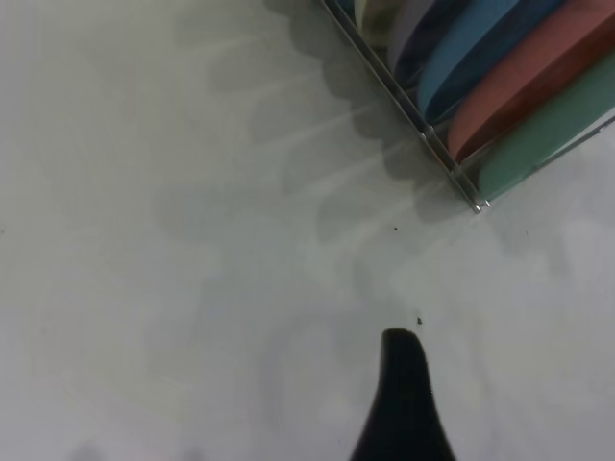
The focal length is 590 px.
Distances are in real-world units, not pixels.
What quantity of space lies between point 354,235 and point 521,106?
129 millimetres

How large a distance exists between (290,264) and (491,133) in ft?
0.528

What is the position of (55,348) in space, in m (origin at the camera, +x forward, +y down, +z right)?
(0.269, 0.050, -0.117)

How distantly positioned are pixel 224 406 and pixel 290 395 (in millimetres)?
38

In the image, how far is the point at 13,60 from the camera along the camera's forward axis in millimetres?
314

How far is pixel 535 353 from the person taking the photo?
0.426 meters

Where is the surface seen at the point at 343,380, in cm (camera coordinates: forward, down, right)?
(33.7, 8.2, 1.7)

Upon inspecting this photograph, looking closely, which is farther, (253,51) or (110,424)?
(253,51)

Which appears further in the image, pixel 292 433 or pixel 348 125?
pixel 348 125

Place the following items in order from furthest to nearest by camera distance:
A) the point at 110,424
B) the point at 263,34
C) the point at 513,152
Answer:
the point at 263,34 → the point at 513,152 → the point at 110,424

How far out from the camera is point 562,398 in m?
0.421

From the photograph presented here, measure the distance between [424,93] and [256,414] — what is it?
235mm

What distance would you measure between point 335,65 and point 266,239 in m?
0.166

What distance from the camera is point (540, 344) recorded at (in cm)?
43.3

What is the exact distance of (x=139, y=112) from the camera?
34.0 centimetres

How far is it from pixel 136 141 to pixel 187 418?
153 millimetres

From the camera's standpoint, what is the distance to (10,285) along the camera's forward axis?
0.270 m

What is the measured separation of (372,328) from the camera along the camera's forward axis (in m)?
0.362

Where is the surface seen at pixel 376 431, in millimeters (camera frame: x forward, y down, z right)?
(90, 30, 9)

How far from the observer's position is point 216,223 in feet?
1.104

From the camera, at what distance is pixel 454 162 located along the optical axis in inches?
17.61

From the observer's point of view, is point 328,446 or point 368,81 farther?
point 368,81

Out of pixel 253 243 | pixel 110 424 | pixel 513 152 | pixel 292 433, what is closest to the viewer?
pixel 110 424
